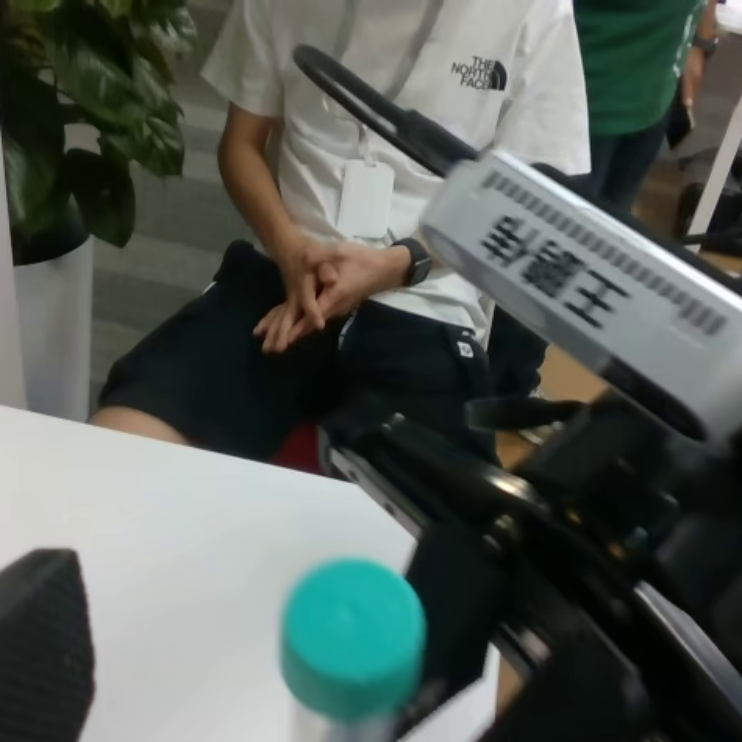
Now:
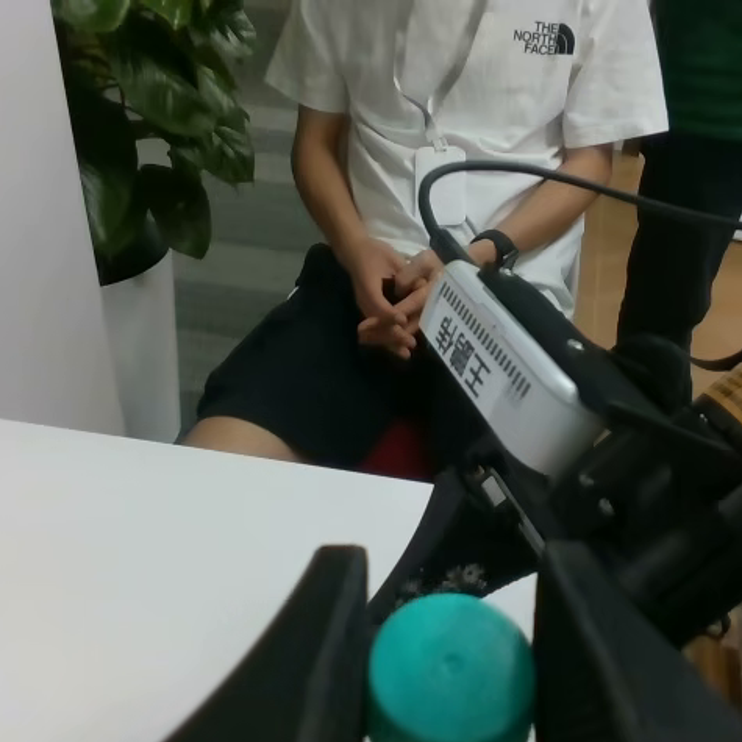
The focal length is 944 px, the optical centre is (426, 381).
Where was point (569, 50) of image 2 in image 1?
[501, 87]
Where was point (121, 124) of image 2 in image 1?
[51, 106]
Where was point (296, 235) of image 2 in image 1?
[218, 236]
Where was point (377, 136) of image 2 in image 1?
[308, 144]
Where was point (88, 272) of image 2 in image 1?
[3, 250]
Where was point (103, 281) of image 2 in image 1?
[18, 261]
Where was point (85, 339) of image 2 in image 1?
out of view
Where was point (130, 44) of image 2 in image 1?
[67, 27]
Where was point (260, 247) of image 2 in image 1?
[184, 244]
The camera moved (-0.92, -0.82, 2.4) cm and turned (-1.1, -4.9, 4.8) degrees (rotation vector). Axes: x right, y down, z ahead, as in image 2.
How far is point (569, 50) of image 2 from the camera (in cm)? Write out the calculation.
Same point in image 1: (501, 87)
Lens distortion: small
Without the rotation = (501, 87) rotated by (1.1, 4.9, -4.8) degrees = (557, 55)
Parallax in x = 557 − 569 = -12 px
Pixels from centre = 557 − 426 = 131 px
Depth = (focal length × move right − pixels from centre × move ahead) / parallax = (944 × (-0.92) − 131 × 2.4) / (-12) = (-868.48 − 314.4) / (-12) = -1182.88 / (-12) = 98.6 cm
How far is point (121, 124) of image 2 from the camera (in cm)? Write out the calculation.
Same point in image 1: (51, 106)
Lens distortion: small
Without the rotation = (51, 106) rotated by (1.1, 4.9, -4.8) degrees = (118, 123)
Parallax in x = 118 − 121 = -3 px, too small to triangulate
Estimated depth ≈ 100.6 cm
